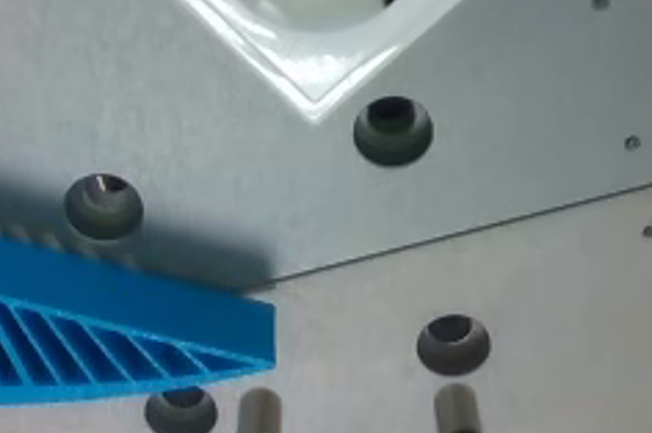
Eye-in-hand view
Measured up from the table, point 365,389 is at 0.0 inches.
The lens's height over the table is 13.4 inches.
